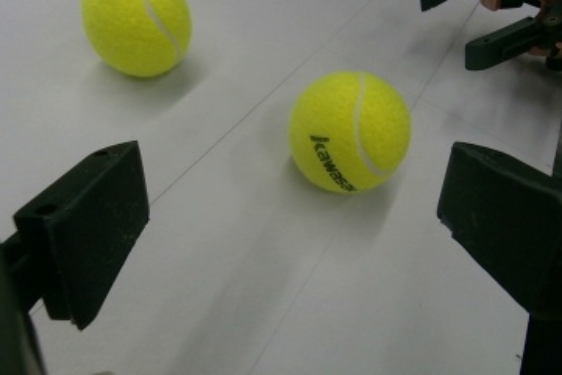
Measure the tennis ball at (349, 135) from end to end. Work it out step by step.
Physical size ~ 6.2 cm
Edge pixels: (349, 72), (349, 192)
Size in the image = 192 - 72 = 120 px
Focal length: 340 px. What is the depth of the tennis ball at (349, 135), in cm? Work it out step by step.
Distance from the camera = focal length * physical size / size in the image = 340 * 6.2 / 120 = 17.6 cm
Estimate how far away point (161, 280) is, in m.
0.164
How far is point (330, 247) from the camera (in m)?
0.187
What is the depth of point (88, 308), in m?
0.071
